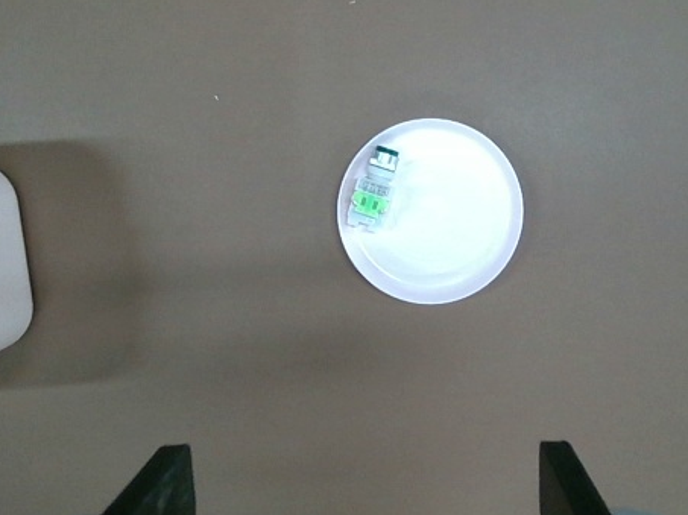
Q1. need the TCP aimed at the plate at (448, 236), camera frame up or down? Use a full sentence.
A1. In the wrist camera image, pointing straight at the plate at (448, 236) requires the gripper to move up.

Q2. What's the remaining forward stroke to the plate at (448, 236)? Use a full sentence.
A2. The plate at (448, 236) lies ahead of the gripper tips, along the gripper axis, by 0.441 metres.

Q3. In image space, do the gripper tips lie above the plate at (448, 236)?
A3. No.

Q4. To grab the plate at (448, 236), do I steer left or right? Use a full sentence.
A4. Relative to the gripper, the plate at (448, 236) is on the right.

